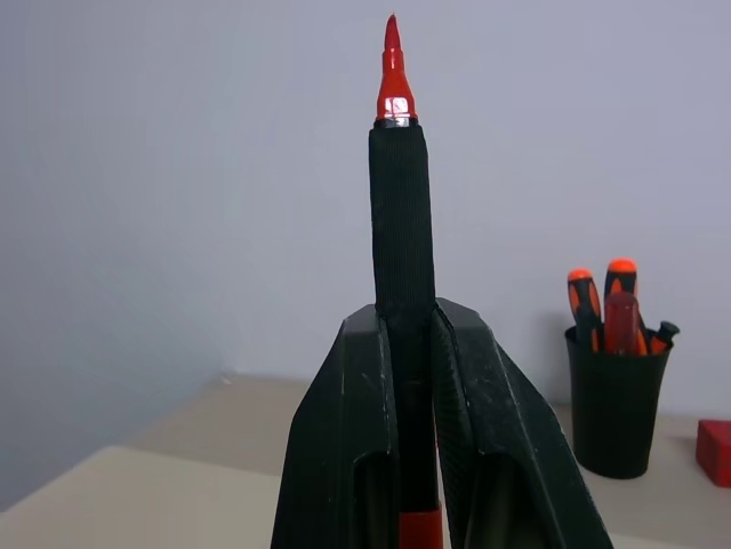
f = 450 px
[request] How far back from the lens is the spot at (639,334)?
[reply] approx. 36.6cm
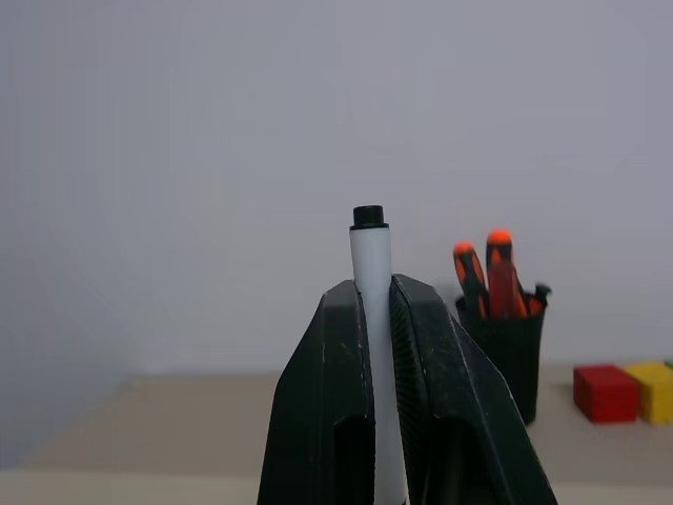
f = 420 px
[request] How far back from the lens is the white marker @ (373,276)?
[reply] approx. 9.3cm
